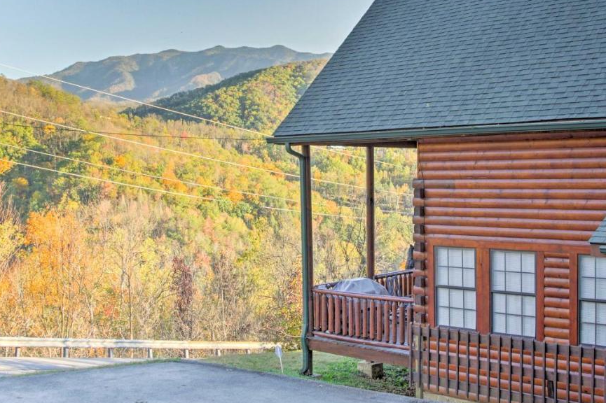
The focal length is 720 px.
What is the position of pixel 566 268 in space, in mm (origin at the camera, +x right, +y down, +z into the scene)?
(3675, 937, 9829)

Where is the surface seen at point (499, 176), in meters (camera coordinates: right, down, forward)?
(2.91, -0.36, 10.41)

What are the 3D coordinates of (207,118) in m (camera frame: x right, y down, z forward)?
(-8.59, -7.47, 64.66)

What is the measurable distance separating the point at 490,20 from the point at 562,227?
14.5ft

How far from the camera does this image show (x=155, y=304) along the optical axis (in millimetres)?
39031

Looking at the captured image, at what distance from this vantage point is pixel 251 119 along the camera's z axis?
64.0m

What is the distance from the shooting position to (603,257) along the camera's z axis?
916 cm

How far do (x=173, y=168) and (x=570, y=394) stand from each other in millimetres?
52290

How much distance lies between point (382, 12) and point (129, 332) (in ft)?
98.0

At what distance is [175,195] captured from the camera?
5676 cm

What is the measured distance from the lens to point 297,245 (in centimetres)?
5041

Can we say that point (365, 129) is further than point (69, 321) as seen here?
No

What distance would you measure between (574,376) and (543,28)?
18.2ft

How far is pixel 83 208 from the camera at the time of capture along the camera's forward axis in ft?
158

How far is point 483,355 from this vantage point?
1065cm

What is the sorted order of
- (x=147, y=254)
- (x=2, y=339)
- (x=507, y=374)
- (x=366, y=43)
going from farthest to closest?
1. (x=147, y=254)
2. (x=2, y=339)
3. (x=366, y=43)
4. (x=507, y=374)

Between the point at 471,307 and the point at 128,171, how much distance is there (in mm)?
48022

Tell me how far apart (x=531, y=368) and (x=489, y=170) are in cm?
289

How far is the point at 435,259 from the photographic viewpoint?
11.2m

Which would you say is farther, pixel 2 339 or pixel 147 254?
pixel 147 254

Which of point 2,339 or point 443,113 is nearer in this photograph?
point 443,113

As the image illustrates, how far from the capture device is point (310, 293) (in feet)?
43.8

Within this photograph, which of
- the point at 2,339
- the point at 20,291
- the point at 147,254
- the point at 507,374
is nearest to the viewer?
the point at 507,374
